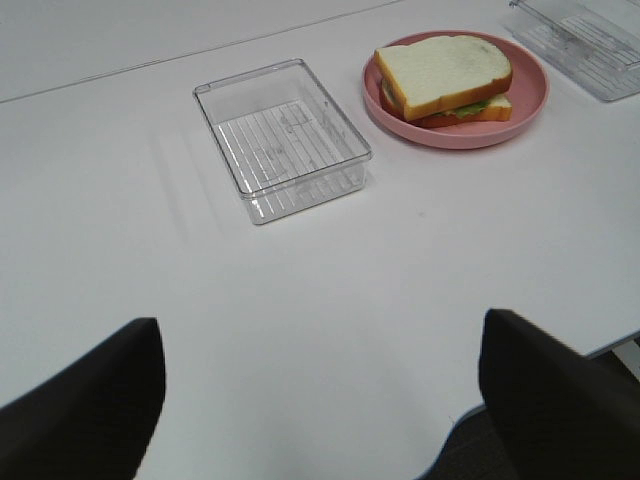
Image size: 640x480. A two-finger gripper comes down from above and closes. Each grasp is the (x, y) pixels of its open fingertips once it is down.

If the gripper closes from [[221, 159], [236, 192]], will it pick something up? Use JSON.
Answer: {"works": false, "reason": "too_narrow"}

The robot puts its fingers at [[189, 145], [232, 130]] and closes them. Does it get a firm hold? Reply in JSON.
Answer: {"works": true}

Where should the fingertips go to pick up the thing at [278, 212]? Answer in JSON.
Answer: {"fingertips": [[301, 114], [342, 105]]}

